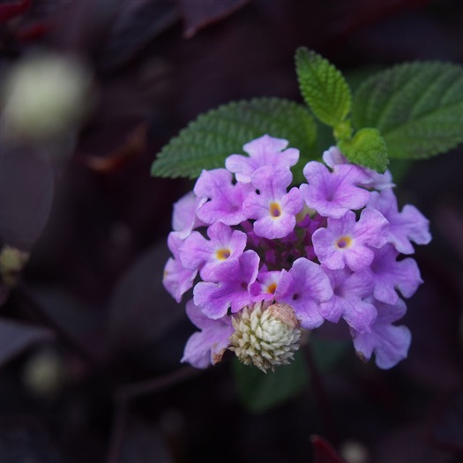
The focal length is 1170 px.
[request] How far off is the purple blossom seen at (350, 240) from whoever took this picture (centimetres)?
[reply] 14.8 centimetres
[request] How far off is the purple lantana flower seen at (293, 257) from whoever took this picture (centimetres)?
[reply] 15.7 centimetres
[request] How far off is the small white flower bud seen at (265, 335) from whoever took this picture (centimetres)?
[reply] 14.1 centimetres
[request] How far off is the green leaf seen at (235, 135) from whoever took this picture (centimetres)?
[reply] 16.4 centimetres
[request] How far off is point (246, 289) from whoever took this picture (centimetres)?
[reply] 14.9 centimetres
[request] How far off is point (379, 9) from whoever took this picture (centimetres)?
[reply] 18.8 centimetres
